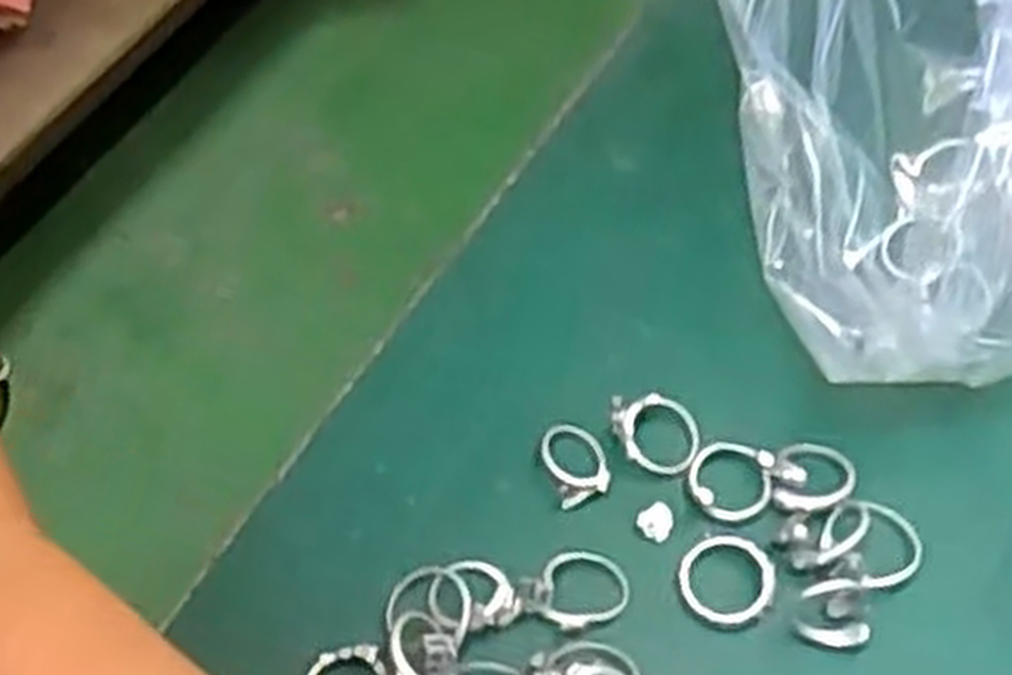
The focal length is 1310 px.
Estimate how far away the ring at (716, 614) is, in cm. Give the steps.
Opposite edges: (677, 581), (776, 581)
Actual size ~ 2.4 cm
Size in pixels = 776 - 677 = 99 px
Depth = focal length * actual size / size in pixels = 1310 * 2.4 / 99 = 31.8 cm
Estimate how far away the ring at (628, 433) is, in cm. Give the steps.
Opposite edges: (613, 431), (699, 431)
Actual size ~ 2.2 cm
Size in pixels = 699 - 613 = 86 px
Depth = focal length * actual size / size in pixels = 1310 * 2.2 / 86 = 33.5 cm
